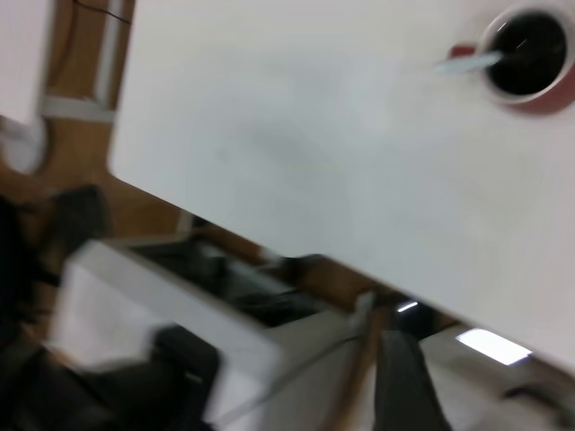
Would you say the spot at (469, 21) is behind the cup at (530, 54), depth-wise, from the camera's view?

yes

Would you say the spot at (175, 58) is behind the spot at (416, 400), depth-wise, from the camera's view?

yes

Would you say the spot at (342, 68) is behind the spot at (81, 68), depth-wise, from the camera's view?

no

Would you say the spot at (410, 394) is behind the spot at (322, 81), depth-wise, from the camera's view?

no

